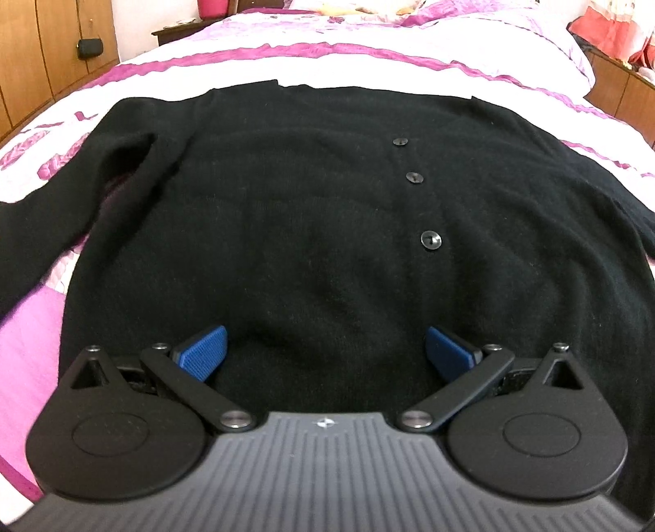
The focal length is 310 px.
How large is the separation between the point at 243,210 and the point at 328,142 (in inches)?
3.64

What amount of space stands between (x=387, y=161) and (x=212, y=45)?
77.0cm

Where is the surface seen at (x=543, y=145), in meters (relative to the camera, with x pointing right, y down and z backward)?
(0.245, -0.125, -0.266)

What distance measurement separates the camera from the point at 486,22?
59.6 centimetres

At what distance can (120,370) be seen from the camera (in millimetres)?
77

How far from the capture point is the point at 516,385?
0.262 ft

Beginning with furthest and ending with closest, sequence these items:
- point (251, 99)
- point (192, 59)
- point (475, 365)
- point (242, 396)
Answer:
point (192, 59)
point (251, 99)
point (242, 396)
point (475, 365)

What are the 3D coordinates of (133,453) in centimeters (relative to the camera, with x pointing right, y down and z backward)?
(-3.8, 3.9, -4.2)

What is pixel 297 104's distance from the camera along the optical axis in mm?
285

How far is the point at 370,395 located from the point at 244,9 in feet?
7.076

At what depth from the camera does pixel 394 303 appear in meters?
0.138

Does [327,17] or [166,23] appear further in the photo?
[166,23]

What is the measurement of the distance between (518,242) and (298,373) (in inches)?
6.05

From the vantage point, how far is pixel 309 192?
0.604 ft

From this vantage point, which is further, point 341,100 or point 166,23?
point 166,23

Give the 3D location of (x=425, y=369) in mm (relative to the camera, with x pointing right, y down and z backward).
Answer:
(43, 49, -122)

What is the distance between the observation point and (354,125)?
10.08 inches

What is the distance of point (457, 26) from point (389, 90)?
571 millimetres

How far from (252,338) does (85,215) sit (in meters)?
0.150

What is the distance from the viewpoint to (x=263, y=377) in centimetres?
11.6

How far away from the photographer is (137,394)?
6.0cm

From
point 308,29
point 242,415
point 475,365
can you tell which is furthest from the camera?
point 308,29

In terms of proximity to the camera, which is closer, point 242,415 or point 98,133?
point 242,415
